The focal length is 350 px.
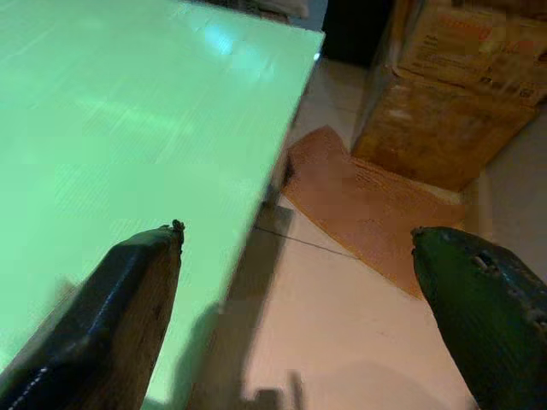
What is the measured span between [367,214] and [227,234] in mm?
718

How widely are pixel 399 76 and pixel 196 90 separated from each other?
23.86 inches

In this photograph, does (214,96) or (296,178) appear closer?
(214,96)

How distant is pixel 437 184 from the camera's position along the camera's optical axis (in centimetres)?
94.1

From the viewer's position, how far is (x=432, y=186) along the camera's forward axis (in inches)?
37.26

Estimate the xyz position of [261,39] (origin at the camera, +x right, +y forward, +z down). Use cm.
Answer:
(-1.2, 36.6, -17.3)

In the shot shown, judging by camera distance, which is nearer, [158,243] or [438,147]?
[158,243]

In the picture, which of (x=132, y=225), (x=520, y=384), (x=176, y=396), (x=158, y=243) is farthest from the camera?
(x=132, y=225)

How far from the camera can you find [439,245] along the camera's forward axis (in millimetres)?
88

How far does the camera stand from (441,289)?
87 mm

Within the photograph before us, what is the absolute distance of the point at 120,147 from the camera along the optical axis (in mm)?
258

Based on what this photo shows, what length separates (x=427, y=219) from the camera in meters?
0.887

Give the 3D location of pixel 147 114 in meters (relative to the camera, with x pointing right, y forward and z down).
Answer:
(-0.102, 0.281, -0.071)

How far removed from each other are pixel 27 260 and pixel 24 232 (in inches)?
0.81

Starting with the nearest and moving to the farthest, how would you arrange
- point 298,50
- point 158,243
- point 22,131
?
point 158,243
point 22,131
point 298,50

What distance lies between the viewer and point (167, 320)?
0.294 ft

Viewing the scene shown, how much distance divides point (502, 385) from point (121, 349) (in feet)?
0.238

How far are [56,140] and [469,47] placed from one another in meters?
0.743

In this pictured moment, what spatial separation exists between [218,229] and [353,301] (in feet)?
2.086

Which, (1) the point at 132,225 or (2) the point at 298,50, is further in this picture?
(2) the point at 298,50

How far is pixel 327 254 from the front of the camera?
32.92 inches

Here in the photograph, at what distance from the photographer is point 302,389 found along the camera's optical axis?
687mm

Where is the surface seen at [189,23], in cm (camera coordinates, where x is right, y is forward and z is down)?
(-9.1, 37.4, -19.4)
